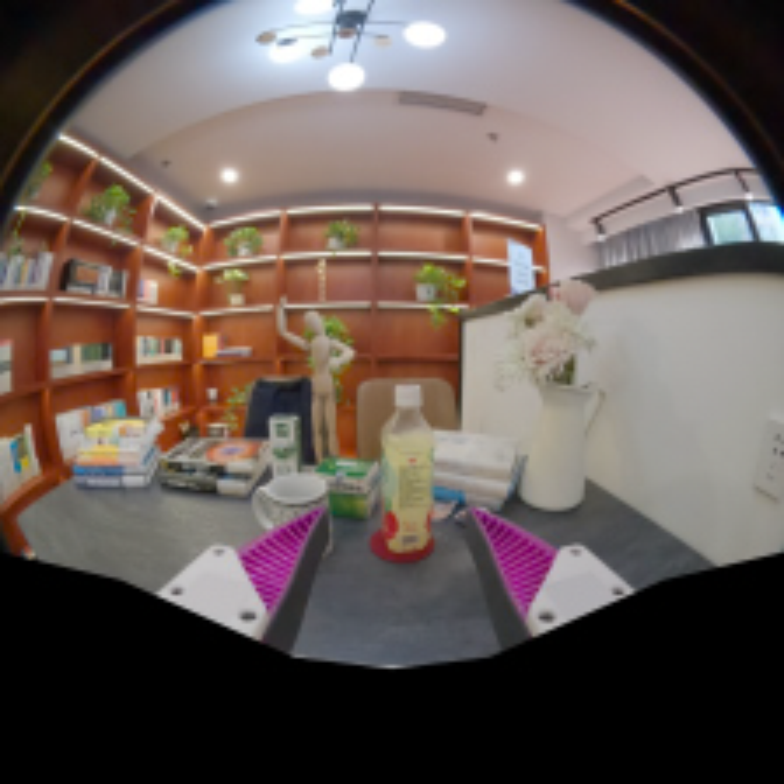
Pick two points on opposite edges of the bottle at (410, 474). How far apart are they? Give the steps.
True span: about 5.4 cm
Opposite edges: (383, 474), (432, 474)
Span in pixels = 432 - 383 = 49 px
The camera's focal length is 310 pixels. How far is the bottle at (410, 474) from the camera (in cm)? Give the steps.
Distance from the camera = focal length * true span / span in pixels = 310 * 5.4 / 49 = 34.2 cm
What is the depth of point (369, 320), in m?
2.520
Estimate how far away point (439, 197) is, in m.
2.291
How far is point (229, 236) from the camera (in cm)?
232.8
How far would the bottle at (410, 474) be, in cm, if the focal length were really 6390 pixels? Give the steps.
Distance from the camera = focal length * true span / span in pixels = 6390 * 5.4 / 49 = 704.2 cm
